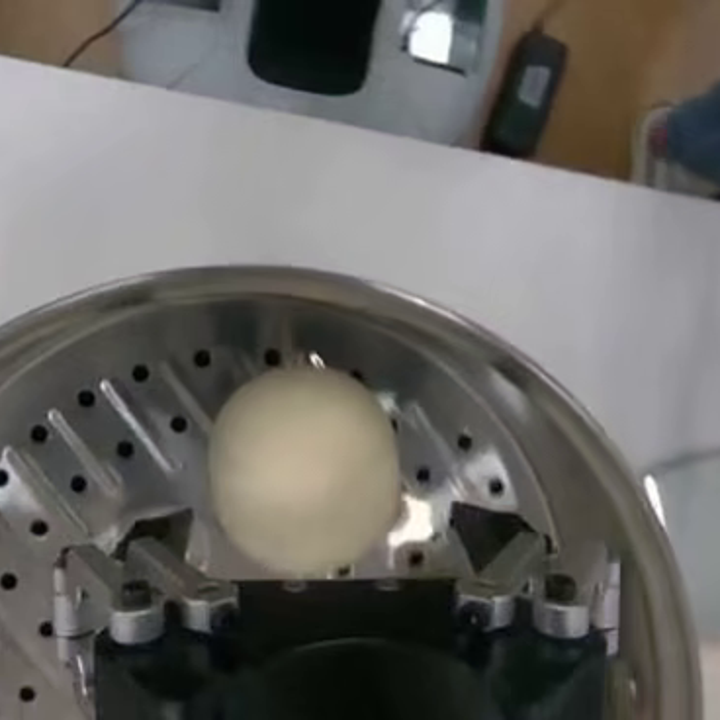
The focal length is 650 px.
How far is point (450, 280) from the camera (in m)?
0.422
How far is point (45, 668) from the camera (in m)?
0.259
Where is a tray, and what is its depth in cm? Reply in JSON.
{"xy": [38, 529], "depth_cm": 25.7}
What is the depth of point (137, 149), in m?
0.392
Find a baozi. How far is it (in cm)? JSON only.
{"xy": [298, 466], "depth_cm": 21.7}
